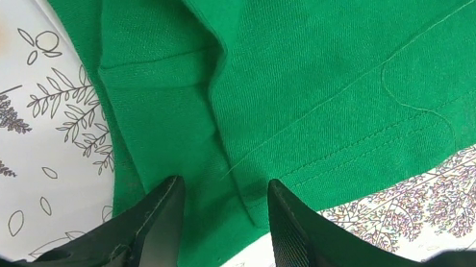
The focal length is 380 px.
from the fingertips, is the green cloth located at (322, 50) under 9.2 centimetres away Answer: yes
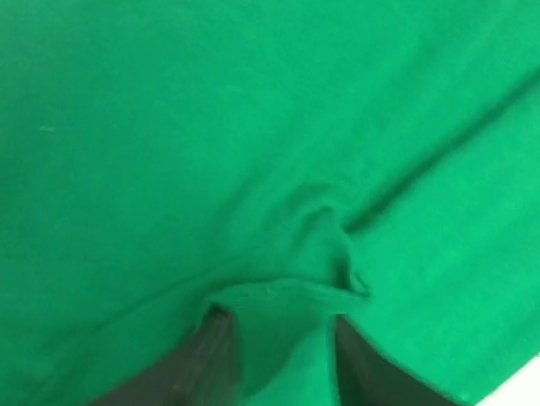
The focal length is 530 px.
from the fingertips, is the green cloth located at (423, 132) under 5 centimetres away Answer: no
